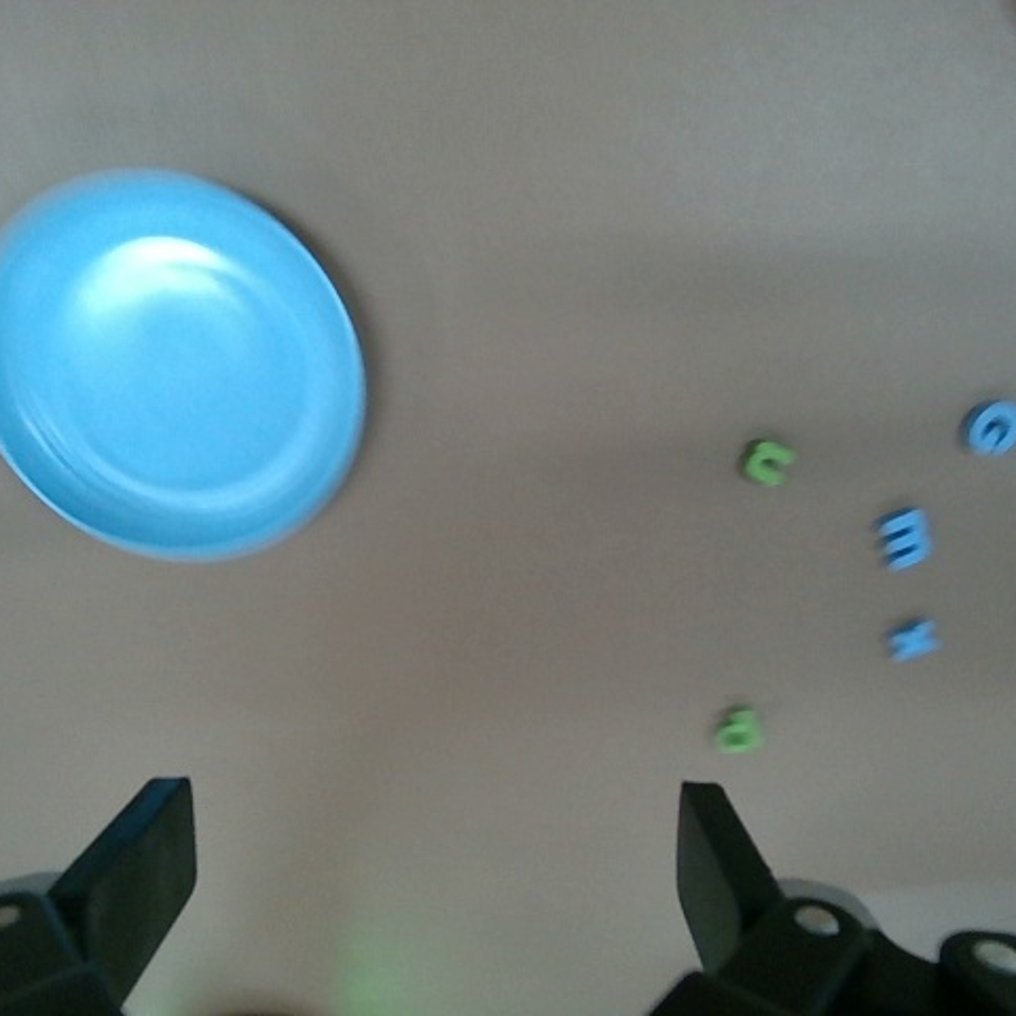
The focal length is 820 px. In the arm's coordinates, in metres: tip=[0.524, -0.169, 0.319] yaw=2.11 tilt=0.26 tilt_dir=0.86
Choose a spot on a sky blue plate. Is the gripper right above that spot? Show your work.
Sky blue plate: at (164, 354)
Where the gripper would land: (420, 440)
Gap right in the image ≈ -0.135 m
Gap up in the image ≈ 0.054 m
Image right, in the arm's axes = (cos(yaw), sin(yaw)) = (cos(2.11), sin(2.11)) = (-0.513, 0.858)
Image up, in the arm's axes = (-sin(yaw), cos(yaw)) = (-0.858, -0.513)
Move = gap right × image right + gap up × image up = -0.135 × (-0.513, 0.858) + 0.054 × (-0.858, -0.513) = (0.023, -0.144) m
Target = tip + move = (0.524, -0.169) + (0.023, -0.144) = (0.547, -0.313) m
Length of the move = √(0.023² + (-0.144)²) = 0.146 m
Lined up (within 0.02 m)? 0.146 ≥ 0.02, so no
